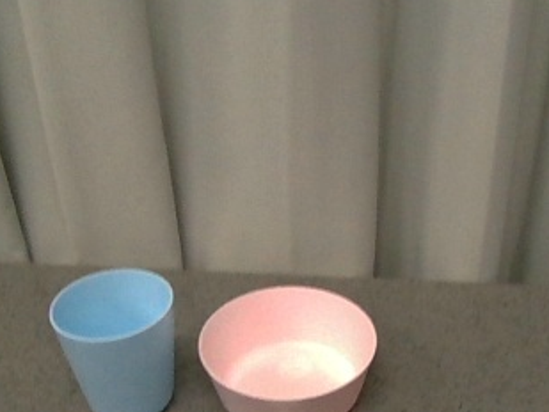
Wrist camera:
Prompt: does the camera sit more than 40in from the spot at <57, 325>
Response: No

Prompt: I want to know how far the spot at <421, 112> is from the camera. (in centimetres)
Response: 56.0cm

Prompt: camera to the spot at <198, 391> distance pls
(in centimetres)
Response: 49.2cm

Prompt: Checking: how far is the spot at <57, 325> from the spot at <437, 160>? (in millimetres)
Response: 314mm

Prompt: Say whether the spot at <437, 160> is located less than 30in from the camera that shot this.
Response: Yes

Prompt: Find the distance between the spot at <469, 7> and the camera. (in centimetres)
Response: 50.6cm

